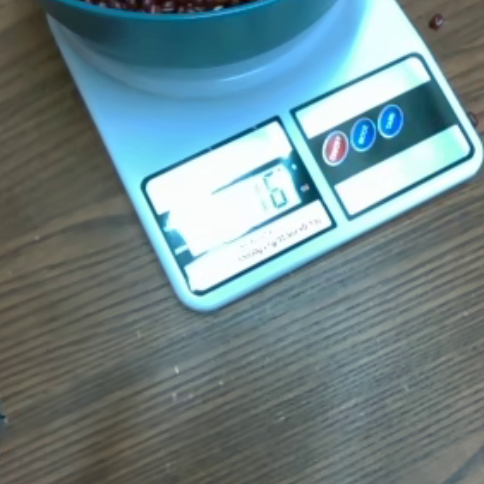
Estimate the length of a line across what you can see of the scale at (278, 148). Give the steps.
Real size ≈ 15.0 cm
Edges: (118, 170), (410, 25)
Size in the image = sqrt((410 - 118)^2 + (170 - 25)^2) = 326 px
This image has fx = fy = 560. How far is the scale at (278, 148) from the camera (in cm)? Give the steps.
Distance = focal length * real size / size in the image = 560 * 15.0 / 326 = 25.8 cm
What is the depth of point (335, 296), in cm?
24.7
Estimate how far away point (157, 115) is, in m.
0.247
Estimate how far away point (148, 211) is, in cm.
23.7
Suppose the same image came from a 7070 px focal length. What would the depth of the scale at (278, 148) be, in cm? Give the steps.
Distance = focal length * real size / size in the image = 7070 * 15.0 / 326 = 325.3 cm
